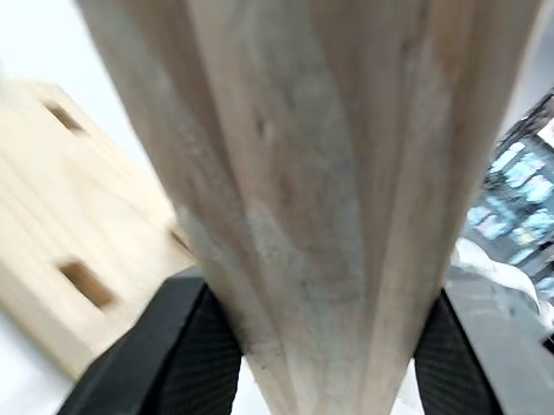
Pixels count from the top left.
pixel (206, 278) camera depth:
68 mm.
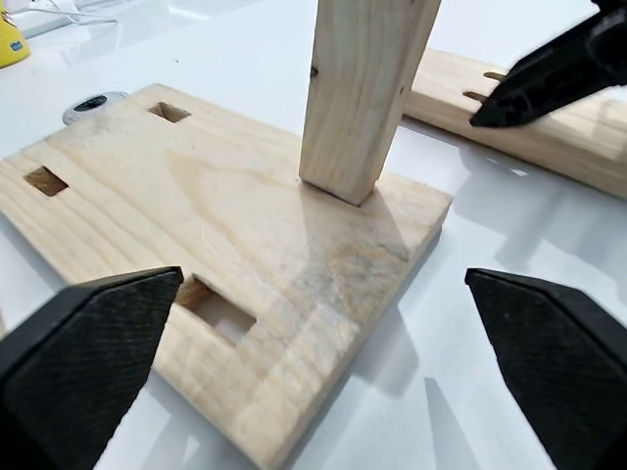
pixel (513, 279) camera depth:
76 mm.
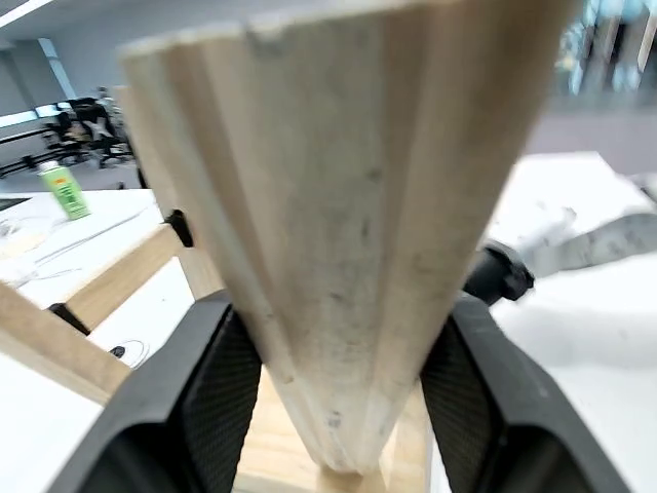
pixel (571, 371) camera depth:
229 mm.
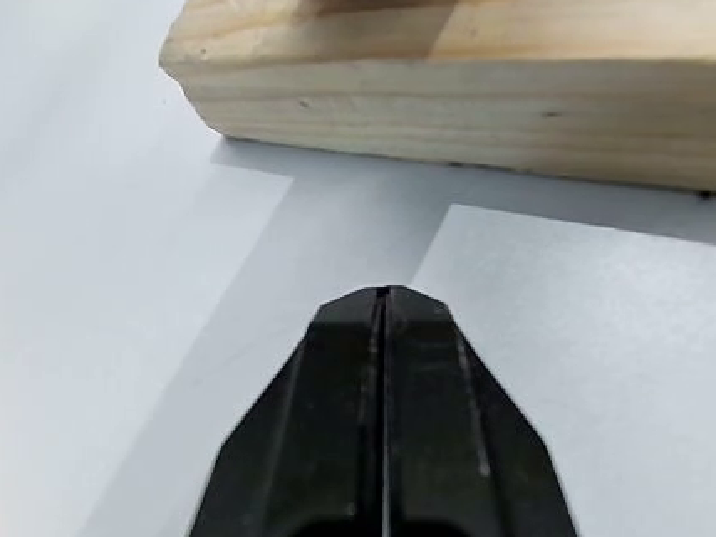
pixel (569, 46) camera depth:
68 mm.
